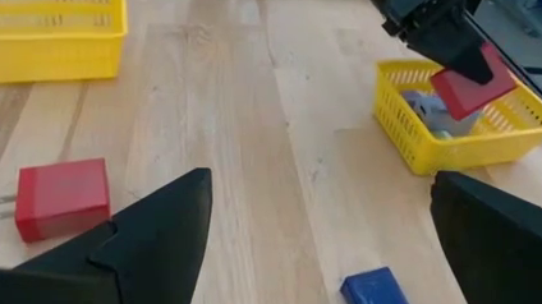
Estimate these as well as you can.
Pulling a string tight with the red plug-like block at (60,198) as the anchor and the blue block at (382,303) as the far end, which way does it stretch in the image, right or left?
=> right
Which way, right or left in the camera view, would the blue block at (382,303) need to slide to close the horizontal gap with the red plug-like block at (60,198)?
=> left
